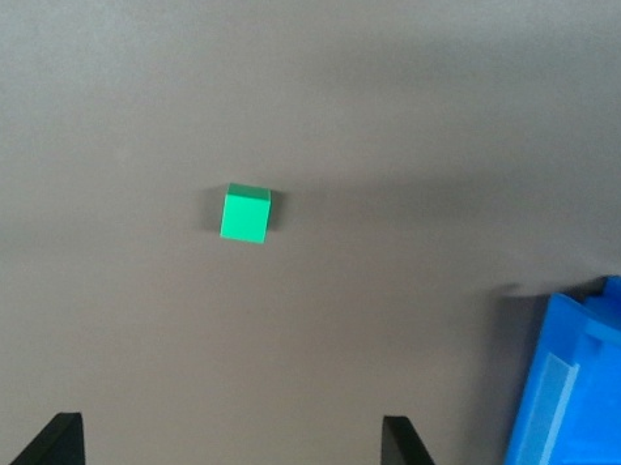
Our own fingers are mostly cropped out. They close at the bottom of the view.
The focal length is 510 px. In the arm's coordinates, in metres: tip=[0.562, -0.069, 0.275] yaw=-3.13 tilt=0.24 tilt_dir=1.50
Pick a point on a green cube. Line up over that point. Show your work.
Green cube: at (245, 204)
Going straight down, the gripper lands at: (258, 235)
Gap right in the image ≈ -0.010 m
Gap up in the image ≈ 0.024 m
Image right, in the arm's axes = (cos(yaw), sin(yaw)) = (cos(-3.13), sin(-3.13)) = (-1.000, -0.012)
Image up, in the arm's axes = (-sin(yaw), cos(yaw)) = (0.012, -1.000)
Move = gap right × image right + gap up × image up = -0.010 × (-1.000, -0.012) + 0.024 × (0.012, -1.000) = (0.010, -0.024) m
Target = tip + move = (0.562, -0.069) + (0.010, -0.024) = (0.572, -0.093) m
Length of the move = √(0.010² + (-0.024)²) = 0.026 m
Lined up already (within 0.02 m)? 0.026 ≥ 0.02, so no
